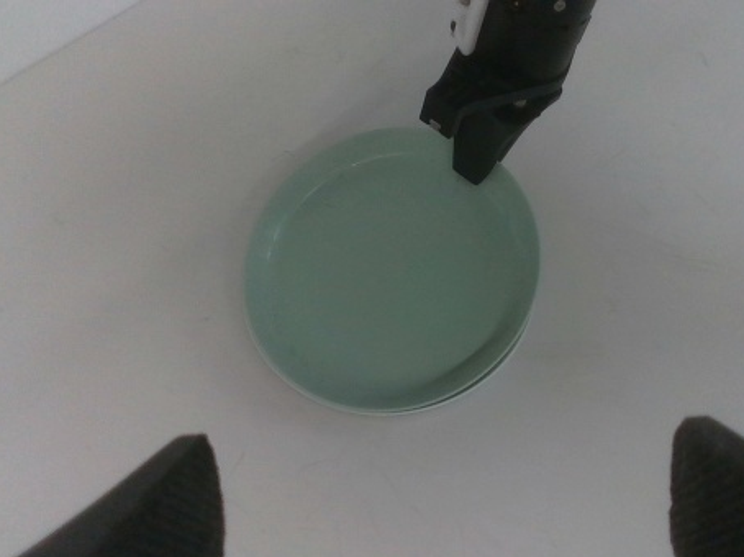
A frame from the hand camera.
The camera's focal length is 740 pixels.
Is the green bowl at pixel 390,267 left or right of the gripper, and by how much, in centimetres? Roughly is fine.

Left 3 centimetres

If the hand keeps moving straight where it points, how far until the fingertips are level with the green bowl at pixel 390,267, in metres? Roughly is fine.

0.36 metres

